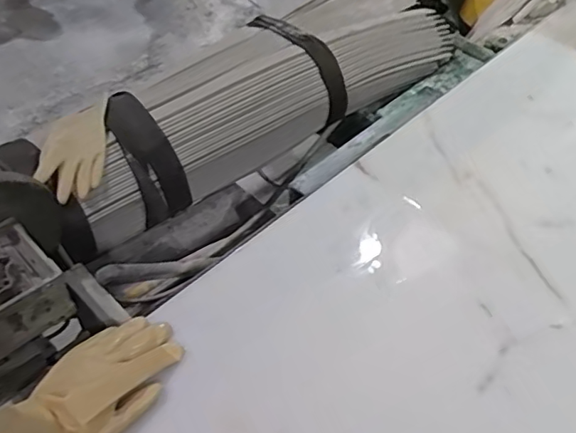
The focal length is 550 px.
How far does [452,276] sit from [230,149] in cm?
47.6

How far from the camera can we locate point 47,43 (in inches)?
86.90

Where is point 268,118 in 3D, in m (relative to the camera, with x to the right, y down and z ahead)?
(-0.037, -0.185, 1.045)

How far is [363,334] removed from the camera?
0.688 meters

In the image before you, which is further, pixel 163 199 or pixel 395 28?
pixel 395 28

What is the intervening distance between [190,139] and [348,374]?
1.776 feet

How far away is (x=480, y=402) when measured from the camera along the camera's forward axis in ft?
2.110

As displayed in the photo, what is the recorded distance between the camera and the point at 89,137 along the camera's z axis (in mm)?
960

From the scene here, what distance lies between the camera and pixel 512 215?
833 millimetres

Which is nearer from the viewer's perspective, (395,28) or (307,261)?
(307,261)

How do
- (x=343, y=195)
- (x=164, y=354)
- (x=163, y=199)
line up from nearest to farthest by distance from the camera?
(x=164, y=354) → (x=343, y=195) → (x=163, y=199)

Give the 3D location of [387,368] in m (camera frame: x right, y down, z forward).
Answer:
(0.120, 0.182, 0.661)

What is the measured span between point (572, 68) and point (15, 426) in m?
1.113

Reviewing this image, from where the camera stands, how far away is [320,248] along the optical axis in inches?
29.73

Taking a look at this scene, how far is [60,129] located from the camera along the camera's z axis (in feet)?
3.220

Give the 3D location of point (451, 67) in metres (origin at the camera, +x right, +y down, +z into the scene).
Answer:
(0.352, -0.322, 1.191)

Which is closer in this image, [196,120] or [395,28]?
[196,120]

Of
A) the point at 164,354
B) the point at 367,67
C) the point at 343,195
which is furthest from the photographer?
the point at 367,67

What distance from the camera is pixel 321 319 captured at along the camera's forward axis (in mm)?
696

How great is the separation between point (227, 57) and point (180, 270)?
1.500 feet

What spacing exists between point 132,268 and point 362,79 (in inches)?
23.99

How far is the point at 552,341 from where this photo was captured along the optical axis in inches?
27.40

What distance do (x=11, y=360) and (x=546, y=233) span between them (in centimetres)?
74.4
